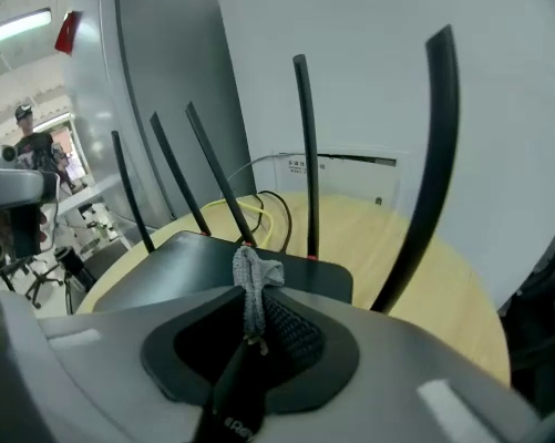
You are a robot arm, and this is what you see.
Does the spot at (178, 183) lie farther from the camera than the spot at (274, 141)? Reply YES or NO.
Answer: NO
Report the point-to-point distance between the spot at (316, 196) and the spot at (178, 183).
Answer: Approximately 18.3 centimeters.
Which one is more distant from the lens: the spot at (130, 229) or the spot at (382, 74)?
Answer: The spot at (130, 229) sits farther back.
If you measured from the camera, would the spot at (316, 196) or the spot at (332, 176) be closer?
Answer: the spot at (316, 196)
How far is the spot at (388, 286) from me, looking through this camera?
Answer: It's roughly 8.9 centimeters from the lens.
